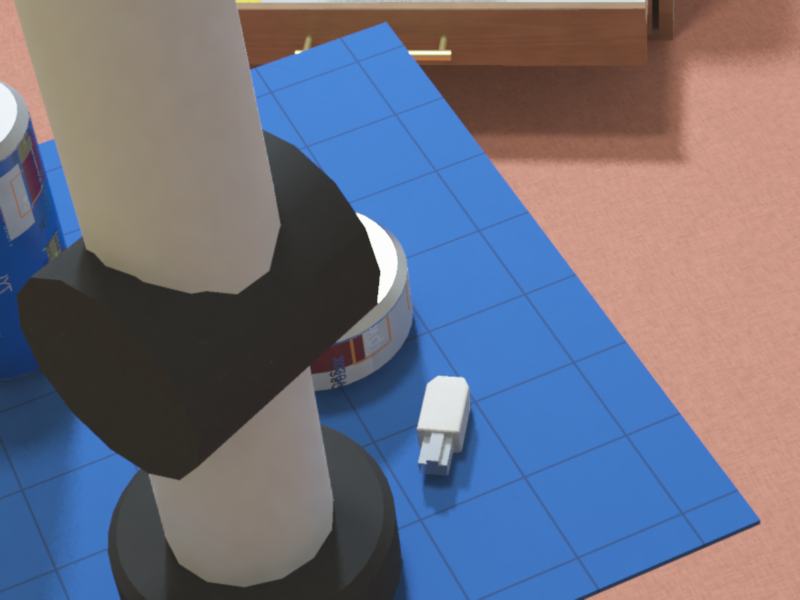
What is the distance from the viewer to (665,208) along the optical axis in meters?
2.259

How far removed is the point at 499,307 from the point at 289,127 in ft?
0.527

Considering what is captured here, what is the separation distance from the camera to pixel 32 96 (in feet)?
8.159

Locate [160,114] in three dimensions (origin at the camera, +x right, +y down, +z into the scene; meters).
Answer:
(-0.071, -0.055, 0.632)

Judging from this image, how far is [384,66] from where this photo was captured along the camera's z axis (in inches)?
41.29

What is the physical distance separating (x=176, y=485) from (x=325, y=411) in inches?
5.76

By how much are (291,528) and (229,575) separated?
1.21 inches

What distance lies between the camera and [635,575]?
0.821 m

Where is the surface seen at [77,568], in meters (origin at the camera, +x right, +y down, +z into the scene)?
(-0.127, 0.106, 0.847)

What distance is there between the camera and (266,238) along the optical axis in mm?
690

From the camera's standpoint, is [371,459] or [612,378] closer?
[371,459]

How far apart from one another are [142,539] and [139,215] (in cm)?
19.1

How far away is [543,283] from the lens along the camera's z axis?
93.4 cm

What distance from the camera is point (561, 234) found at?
224.6 centimetres

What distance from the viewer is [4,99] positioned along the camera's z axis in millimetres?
863

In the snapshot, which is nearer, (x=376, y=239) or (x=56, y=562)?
(x=56, y=562)
